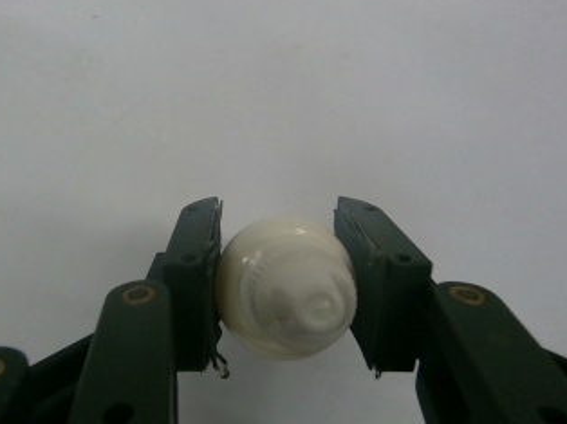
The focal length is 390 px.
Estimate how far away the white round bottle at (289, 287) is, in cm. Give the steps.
Real size ≈ 2.7 cm
Edges: (217, 287), (354, 287)
Size in the image = 354 − 217 = 137 px
Distance = focal length × real size ÷ size in the image = 390 × 2.7 ÷ 137 = 7.7 cm
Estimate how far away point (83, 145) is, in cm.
14.7
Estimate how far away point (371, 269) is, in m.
0.079
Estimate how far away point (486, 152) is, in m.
0.150
